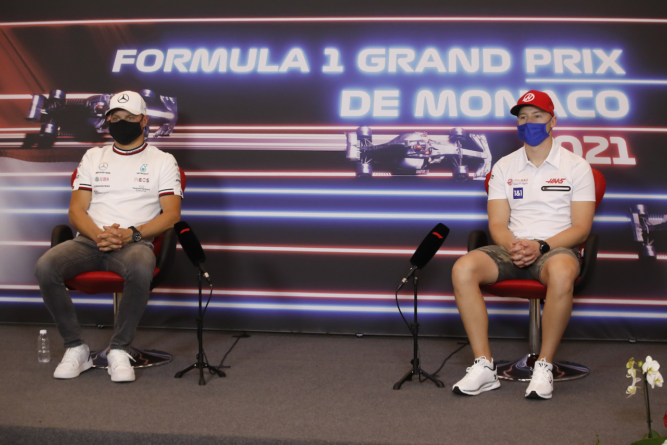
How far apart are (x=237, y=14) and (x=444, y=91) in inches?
59.7

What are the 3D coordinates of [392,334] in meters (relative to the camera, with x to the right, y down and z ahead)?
(0.40, 0.75, 3.81)

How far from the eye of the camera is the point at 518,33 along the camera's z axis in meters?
3.77

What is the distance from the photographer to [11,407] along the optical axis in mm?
2387

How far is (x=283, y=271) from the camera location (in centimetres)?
390

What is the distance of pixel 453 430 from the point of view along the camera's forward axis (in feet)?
7.13

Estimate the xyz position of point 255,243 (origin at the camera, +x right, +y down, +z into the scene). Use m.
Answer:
(-0.54, 0.15, 3.92)

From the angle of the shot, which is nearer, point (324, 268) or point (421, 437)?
point (421, 437)

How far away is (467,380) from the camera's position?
2570 mm

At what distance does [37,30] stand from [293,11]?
186 cm

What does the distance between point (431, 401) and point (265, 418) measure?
738 mm

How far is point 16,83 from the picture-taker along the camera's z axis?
4.10m

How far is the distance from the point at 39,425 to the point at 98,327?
185 cm

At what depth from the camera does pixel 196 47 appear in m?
3.96

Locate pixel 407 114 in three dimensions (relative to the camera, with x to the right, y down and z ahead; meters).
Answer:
(0.50, -0.72, 3.82)

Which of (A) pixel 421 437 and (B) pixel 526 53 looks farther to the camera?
(B) pixel 526 53

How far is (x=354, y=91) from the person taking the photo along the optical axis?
152 inches

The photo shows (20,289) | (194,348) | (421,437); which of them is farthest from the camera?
(20,289)

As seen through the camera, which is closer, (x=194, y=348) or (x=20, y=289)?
(x=194, y=348)

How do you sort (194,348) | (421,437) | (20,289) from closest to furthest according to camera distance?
(421,437)
(194,348)
(20,289)

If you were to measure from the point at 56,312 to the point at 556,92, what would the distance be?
3.28m

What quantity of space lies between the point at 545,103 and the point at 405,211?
120 centimetres

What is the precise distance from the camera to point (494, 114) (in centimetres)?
376
